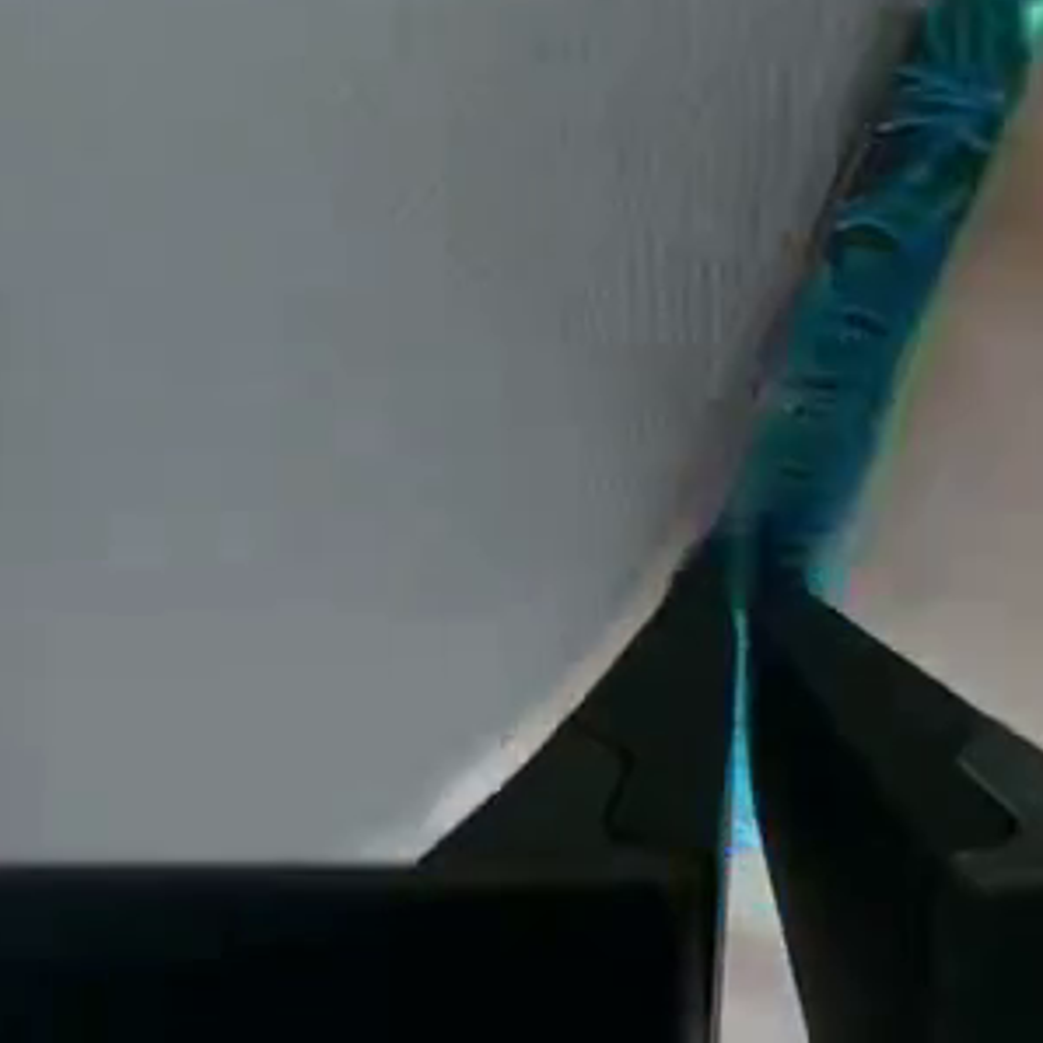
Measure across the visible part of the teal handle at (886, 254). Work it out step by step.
True span ≈ 1.1 cm
Edges: (822, 227), (938, 277)
Apparent span = √((938 − 822)² + (277 − 227)²) = 126 px
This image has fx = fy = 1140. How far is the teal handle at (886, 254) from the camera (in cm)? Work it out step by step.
Distance = focal length × true span ÷ apparent span = 1140 × 1.1 ÷ 126 = 10.0 cm
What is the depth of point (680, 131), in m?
0.10
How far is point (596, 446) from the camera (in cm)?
11.2
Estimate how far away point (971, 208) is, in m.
0.09
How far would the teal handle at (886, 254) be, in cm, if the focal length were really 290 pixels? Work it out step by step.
Distance = focal length × true span ÷ apparent span = 290 × 1.1 ÷ 126 = 2.5 cm
